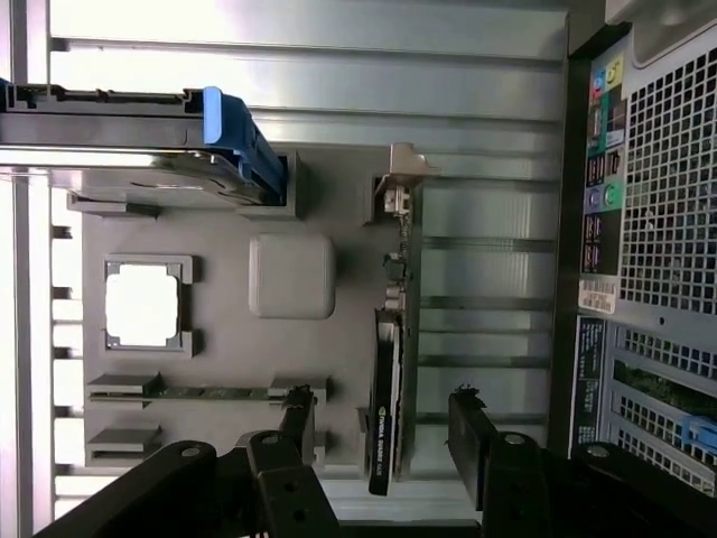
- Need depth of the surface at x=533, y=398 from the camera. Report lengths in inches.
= 11.8
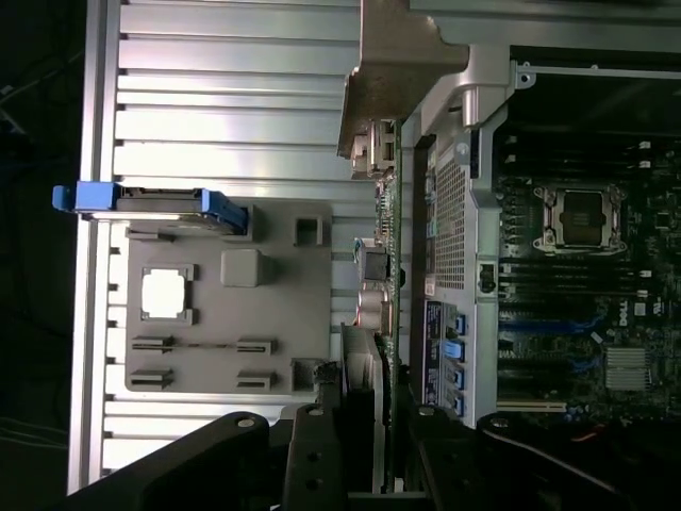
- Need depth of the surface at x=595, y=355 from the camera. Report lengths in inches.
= 17.4
